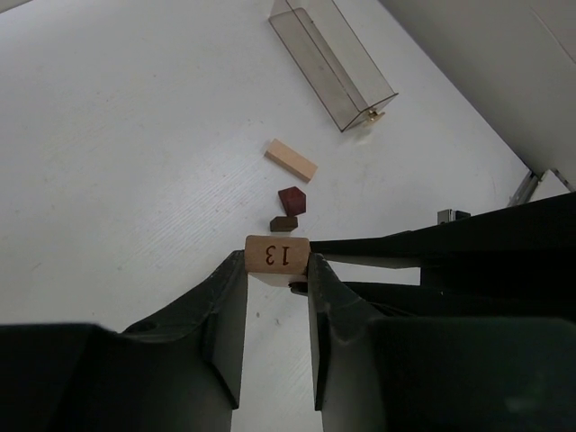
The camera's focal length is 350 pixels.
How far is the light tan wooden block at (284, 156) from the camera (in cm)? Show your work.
Actual size ≈ 7.4 cm
Edges: (269, 146), (313, 175)
Apparent size = √((313 - 269)² + (175 - 146)²) = 53 px
Distance = focal length × actual size / apparent size = 350 × 7.4 / 53 = 48.9 cm
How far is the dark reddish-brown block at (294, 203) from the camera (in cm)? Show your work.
Actual size ≈ 3.8 cm
Edges: (290, 188), (298, 214)
Apparent size = √((298 - 290)² + (214 - 188)²) = 27 px
Distance = focal length × actual size / apparent size = 350 × 3.8 / 27 = 49.3 cm
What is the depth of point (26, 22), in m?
0.432
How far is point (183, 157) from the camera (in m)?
0.461
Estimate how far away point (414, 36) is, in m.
0.701
